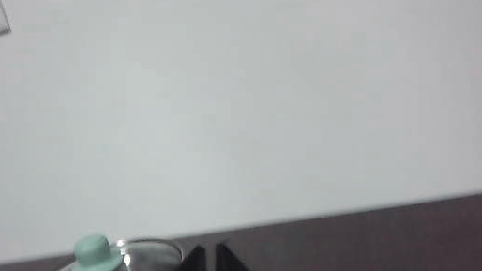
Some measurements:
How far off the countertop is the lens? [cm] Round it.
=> 32cm
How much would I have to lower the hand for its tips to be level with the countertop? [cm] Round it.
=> 26cm
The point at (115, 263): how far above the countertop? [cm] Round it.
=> 16cm
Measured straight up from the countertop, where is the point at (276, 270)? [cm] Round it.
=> 0cm
